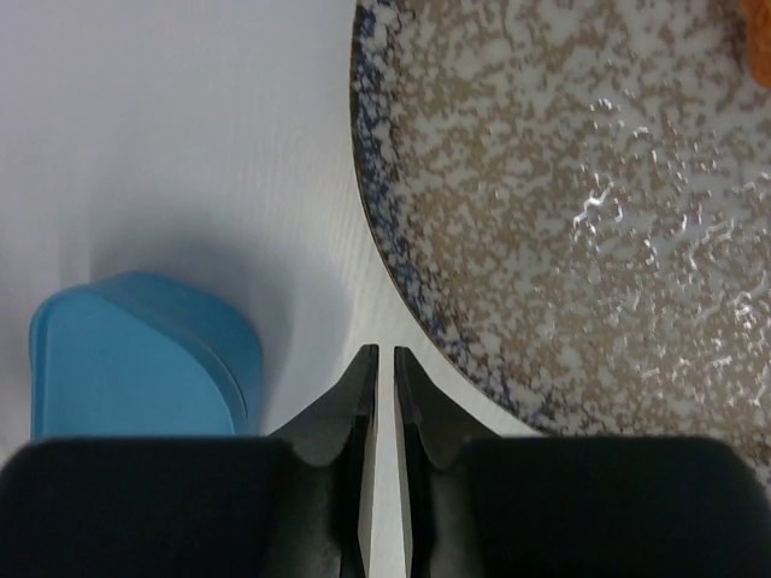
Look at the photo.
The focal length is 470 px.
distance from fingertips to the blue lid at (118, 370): 11.5cm
